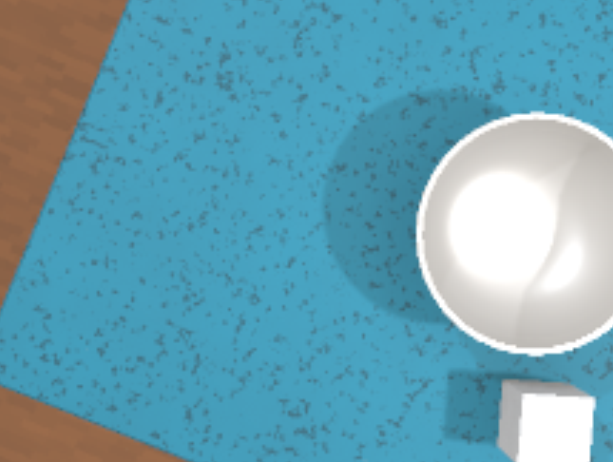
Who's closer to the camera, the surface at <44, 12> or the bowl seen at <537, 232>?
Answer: the bowl seen at <537, 232>
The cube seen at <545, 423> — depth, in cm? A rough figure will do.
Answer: 41 centimetres
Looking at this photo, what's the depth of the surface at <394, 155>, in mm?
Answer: 444 millimetres
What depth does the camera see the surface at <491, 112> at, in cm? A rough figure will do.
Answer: 45 centimetres
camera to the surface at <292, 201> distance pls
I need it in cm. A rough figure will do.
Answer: 44 centimetres
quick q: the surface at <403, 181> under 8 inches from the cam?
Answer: no
